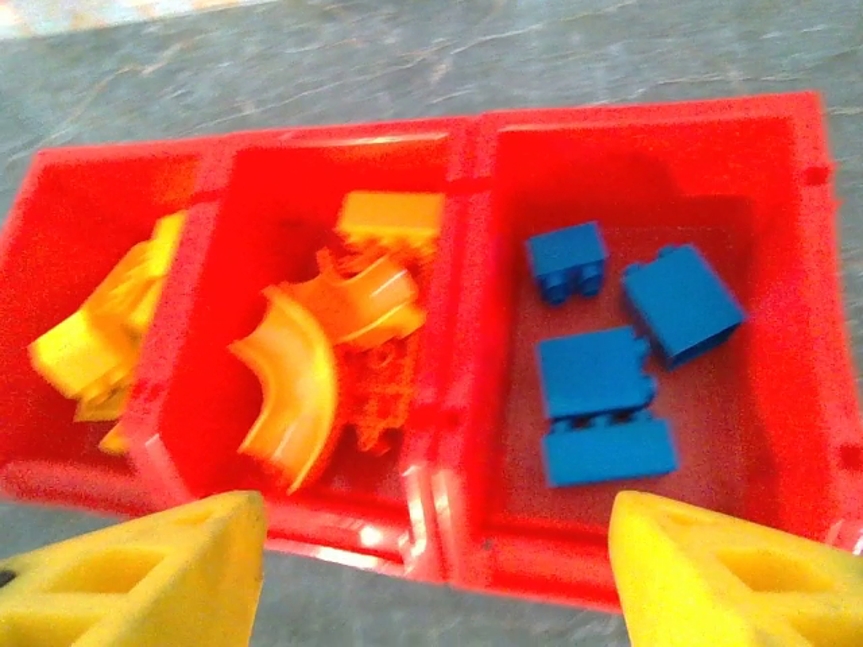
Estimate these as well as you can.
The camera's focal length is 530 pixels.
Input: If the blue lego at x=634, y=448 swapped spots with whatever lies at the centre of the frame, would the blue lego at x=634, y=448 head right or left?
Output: Left.
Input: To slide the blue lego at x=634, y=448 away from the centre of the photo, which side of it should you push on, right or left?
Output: Left.
